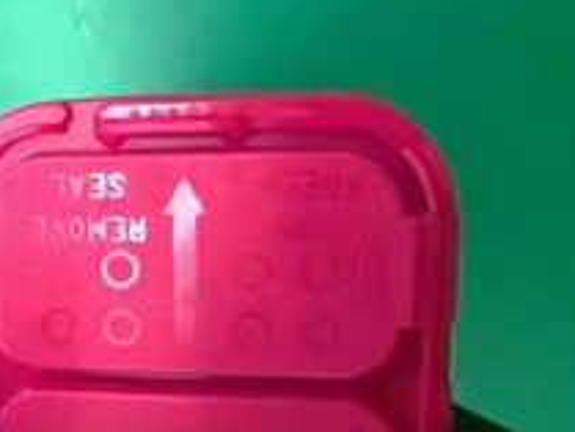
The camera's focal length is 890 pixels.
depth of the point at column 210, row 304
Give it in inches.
3.3 in
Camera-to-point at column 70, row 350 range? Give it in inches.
3.3 in
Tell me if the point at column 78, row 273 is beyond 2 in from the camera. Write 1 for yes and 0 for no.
1
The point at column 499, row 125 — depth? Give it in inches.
7.2 in
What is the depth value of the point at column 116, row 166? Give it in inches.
3.2 in
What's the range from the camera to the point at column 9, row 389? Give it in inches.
3.3 in
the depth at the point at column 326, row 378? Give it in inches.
3.3 in
